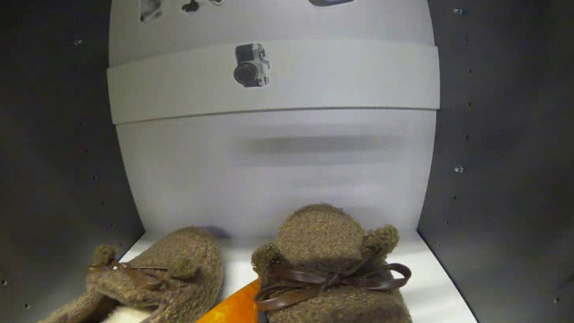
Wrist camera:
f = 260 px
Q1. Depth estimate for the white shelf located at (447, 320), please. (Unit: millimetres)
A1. 145 mm.

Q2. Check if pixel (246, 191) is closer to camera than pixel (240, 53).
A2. No.

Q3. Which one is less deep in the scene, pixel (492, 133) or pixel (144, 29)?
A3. Pixel (492, 133).

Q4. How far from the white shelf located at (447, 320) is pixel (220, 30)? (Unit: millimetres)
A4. 362 mm.

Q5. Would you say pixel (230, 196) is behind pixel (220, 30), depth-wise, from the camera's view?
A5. Yes.

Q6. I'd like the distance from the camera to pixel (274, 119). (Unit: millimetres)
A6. 241 mm.

